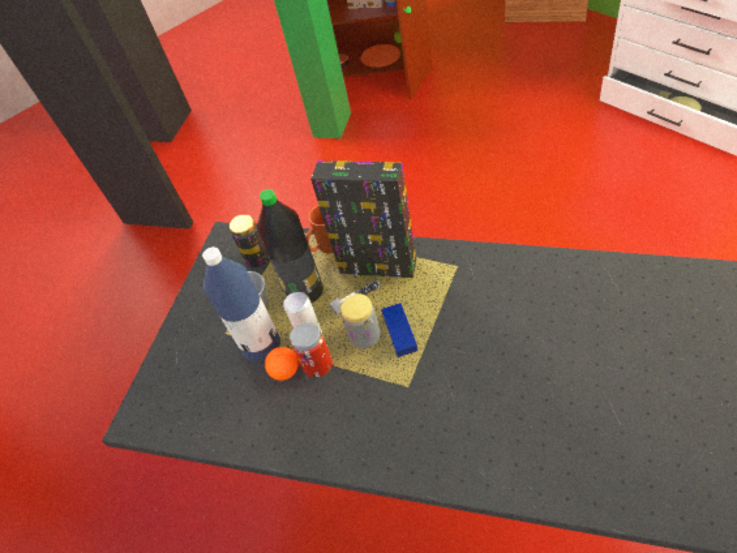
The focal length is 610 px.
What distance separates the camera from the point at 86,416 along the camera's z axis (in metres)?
2.07

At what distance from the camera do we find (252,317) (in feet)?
3.98

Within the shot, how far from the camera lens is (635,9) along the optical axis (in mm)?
2336

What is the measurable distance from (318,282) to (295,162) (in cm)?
145.3

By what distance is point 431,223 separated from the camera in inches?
93.26

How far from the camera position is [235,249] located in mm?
1547

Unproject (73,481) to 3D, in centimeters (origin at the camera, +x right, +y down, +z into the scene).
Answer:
(-92.2, 64.2, 192.8)

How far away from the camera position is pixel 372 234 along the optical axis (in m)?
1.30

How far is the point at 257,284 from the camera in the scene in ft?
4.62

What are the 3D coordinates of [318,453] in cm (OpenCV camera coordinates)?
(-9.6, 34.0, 117.3)

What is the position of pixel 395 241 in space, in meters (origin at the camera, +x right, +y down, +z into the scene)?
(0.058, -0.074, 1.309)

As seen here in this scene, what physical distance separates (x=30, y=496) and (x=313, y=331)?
1.32 metres

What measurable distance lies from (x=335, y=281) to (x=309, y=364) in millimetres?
265

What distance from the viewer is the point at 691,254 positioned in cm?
208.7

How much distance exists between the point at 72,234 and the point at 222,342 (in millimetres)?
1628

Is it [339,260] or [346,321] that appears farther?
[339,260]

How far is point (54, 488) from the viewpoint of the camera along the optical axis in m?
1.92

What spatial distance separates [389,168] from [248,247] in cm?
42.7

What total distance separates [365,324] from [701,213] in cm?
158.8
